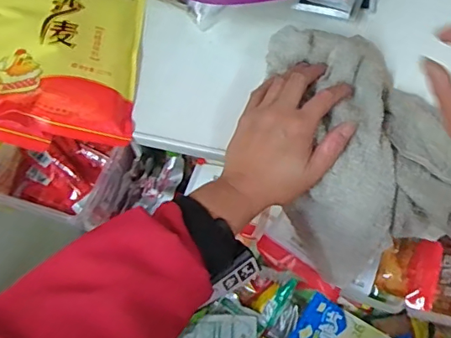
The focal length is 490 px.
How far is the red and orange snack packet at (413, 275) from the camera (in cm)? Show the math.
Endpoints: (409, 240), (409, 308)
True size ~ 8.6 cm
Apparent size = 308 - 240 = 68 px
Distance = focal length * true size / apparent size = 490 * 8.6 / 68 = 62.0 cm
